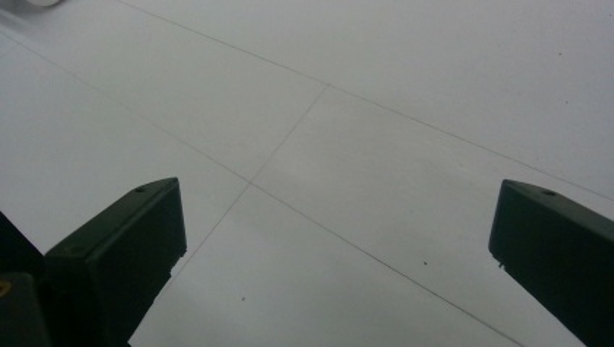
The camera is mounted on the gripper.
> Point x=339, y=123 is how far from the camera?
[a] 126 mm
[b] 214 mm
b
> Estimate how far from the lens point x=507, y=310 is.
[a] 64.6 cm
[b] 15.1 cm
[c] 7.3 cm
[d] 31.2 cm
b
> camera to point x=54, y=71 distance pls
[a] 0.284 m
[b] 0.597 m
a
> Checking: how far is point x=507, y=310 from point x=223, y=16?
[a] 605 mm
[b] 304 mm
b
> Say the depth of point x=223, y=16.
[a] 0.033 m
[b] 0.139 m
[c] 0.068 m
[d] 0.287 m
d
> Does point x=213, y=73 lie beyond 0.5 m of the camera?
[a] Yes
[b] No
b
